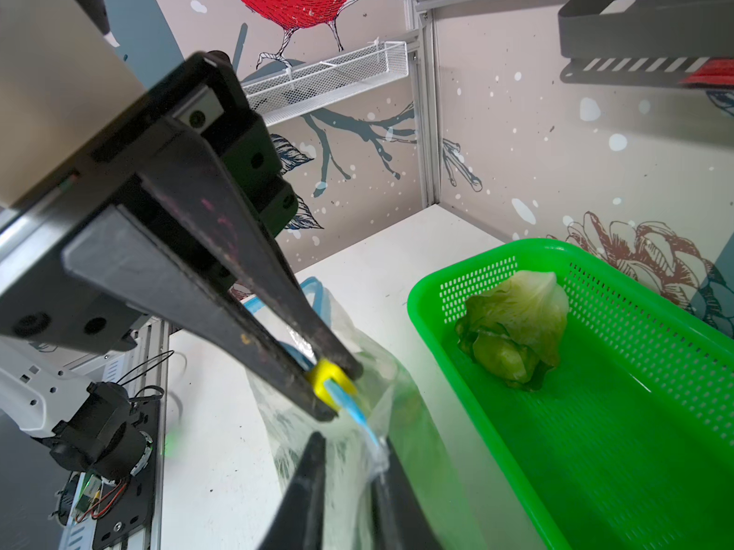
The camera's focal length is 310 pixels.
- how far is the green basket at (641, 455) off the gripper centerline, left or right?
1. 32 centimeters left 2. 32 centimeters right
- 2
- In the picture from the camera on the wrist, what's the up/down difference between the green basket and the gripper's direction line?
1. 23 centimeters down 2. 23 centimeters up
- 1
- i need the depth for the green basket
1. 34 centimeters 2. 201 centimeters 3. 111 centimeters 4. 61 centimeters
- 1
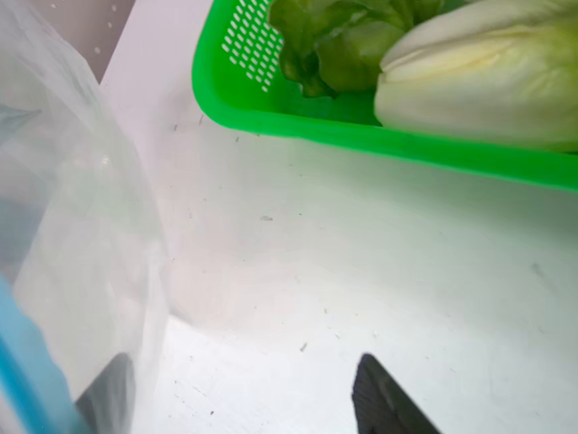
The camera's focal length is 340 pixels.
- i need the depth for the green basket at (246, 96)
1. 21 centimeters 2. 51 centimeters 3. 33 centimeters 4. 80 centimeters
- 3
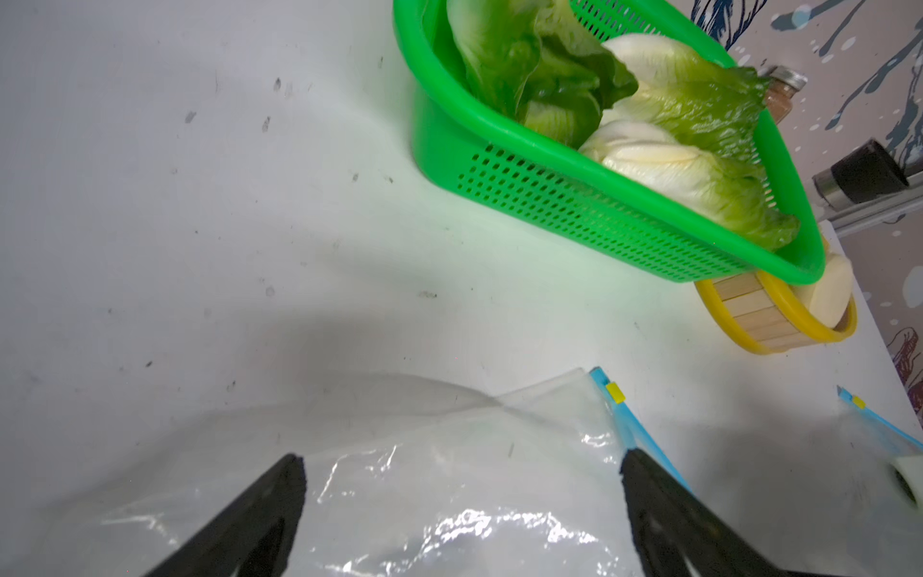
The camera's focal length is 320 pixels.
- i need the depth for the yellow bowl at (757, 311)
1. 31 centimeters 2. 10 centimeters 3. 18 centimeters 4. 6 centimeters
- 1
